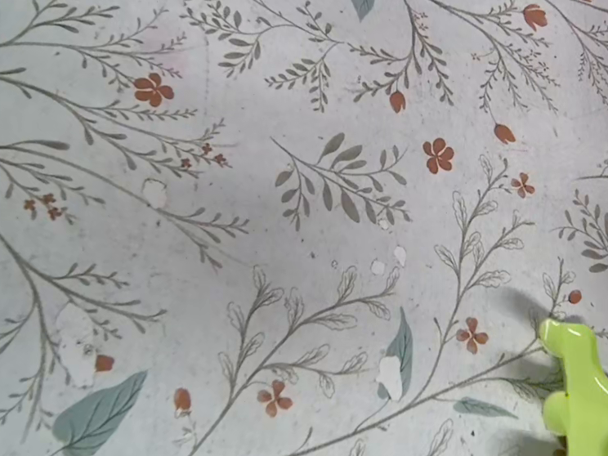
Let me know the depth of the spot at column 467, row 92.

10.1 inches.

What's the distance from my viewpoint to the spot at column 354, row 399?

8.4 inches.

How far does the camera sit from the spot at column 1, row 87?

9.0 inches.

